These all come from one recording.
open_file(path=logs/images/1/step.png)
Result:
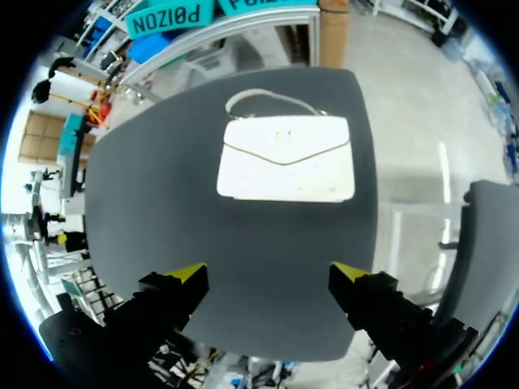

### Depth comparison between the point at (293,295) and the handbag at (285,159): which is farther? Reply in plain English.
I think the point at (293,295).

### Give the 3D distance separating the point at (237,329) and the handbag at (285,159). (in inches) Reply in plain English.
Estimated: 14.8 inches.

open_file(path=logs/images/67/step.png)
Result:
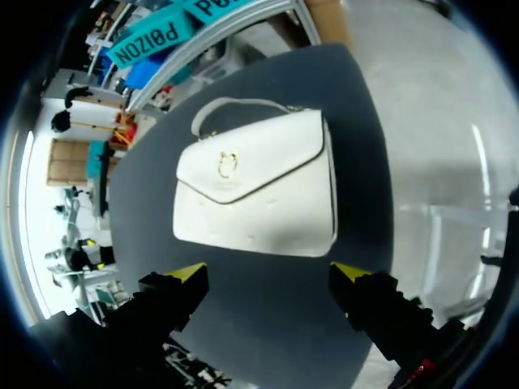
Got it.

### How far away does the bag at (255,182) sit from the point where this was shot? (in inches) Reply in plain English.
6.0 inches or so.

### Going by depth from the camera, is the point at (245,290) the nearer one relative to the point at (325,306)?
No

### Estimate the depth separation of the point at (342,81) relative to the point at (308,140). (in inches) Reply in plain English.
Depth difference is 1.5 inches.

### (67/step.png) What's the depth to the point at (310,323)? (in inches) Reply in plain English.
Looks like 7.2 inches.

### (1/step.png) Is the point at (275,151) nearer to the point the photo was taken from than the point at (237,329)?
Yes

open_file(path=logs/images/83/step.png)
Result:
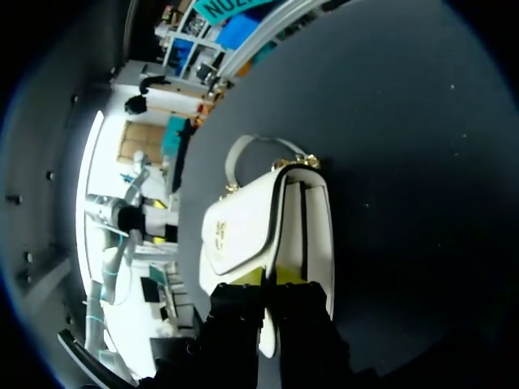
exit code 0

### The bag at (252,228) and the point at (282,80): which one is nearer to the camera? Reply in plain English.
Going with the bag at (252,228).

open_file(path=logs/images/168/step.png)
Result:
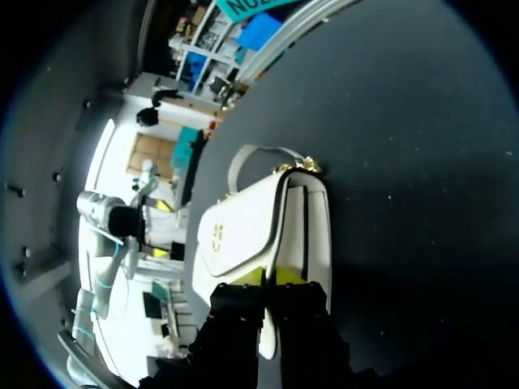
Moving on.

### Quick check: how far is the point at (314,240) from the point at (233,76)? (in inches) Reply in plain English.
About 132.5 inches apart.

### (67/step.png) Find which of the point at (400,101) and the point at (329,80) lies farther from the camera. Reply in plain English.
I think the point at (329,80).

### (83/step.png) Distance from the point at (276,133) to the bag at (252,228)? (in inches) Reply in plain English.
Estimated: 5.8 inches.

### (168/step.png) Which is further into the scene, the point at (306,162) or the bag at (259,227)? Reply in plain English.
Probably the point at (306,162).

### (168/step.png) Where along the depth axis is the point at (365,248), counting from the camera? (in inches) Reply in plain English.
Depth: 3.8 inches.

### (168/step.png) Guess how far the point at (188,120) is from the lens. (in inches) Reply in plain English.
Estimated at 121.6 inches.

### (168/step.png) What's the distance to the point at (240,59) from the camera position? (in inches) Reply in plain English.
It's roughly 63.8 inches from the lens.

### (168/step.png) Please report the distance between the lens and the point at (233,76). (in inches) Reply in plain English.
The depth is 97.9 inches.

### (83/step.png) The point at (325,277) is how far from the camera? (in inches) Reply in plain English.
4.4 inches, roughly.

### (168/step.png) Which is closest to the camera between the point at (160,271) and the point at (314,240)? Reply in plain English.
The point at (314,240), by the look of it.

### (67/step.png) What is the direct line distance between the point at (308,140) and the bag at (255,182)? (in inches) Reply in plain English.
Around 2.3 inches.

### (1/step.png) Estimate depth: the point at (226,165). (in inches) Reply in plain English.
Depth: 9.9 inches.

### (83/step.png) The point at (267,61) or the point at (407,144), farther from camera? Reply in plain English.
The point at (267,61).

